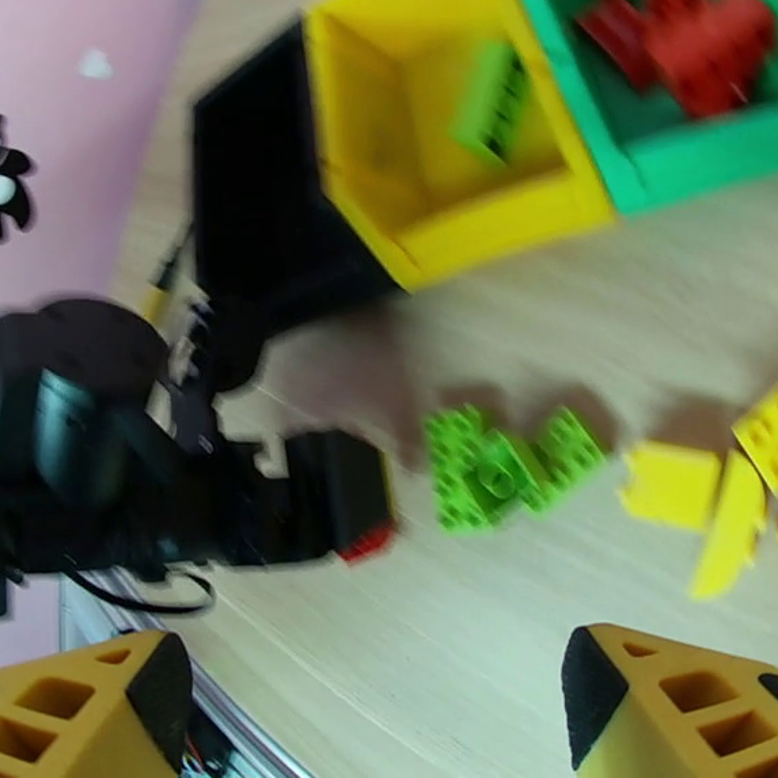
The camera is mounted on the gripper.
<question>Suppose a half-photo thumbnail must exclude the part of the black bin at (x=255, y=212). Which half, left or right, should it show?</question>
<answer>Right</answer>
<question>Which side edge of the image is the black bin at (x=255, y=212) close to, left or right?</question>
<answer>Left</answer>
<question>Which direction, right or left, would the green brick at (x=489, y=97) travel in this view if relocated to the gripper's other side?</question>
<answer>Left</answer>
